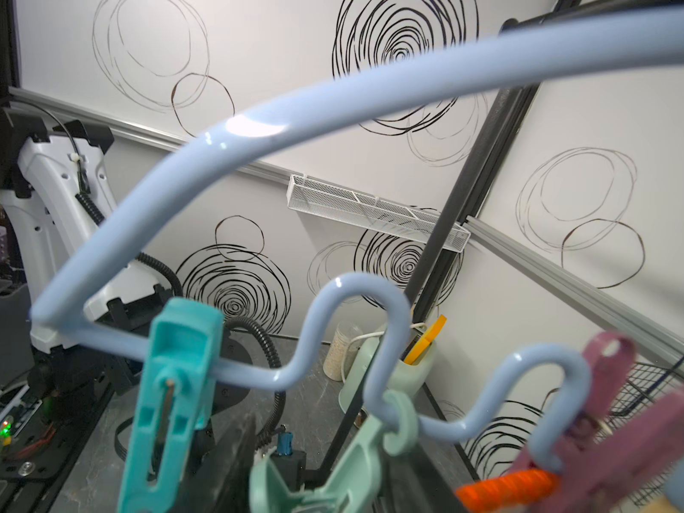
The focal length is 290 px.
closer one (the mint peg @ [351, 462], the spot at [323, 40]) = The mint peg @ [351, 462]
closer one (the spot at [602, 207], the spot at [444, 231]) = The spot at [444, 231]
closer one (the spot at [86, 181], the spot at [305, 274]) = The spot at [86, 181]
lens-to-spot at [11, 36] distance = 44.6 cm
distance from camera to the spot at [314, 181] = 66.3 cm
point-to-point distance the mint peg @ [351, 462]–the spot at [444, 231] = 25.5 cm
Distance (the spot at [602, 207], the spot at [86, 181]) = 76.2 cm
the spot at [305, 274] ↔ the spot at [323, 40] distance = 50.3 cm
